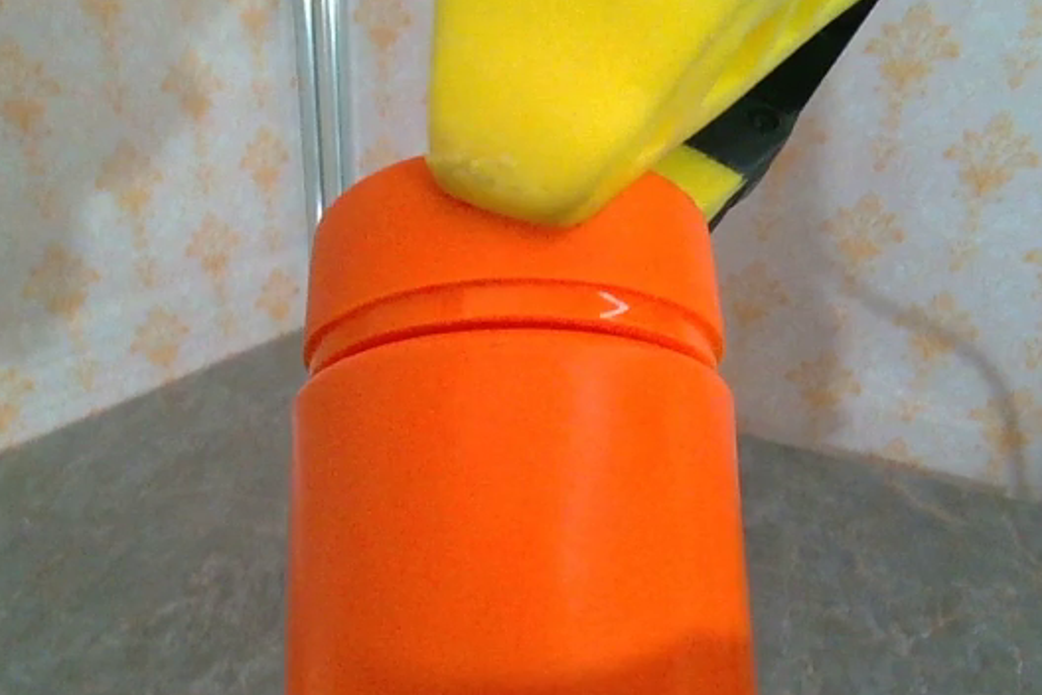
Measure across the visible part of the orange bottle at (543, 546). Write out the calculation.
Physical span: about 4.5 cm
Edges: (291, 546), (741, 546)
Apparent span = 741 - 291 = 450 px
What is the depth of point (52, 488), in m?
0.489
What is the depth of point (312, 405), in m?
0.078
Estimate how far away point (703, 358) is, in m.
0.082
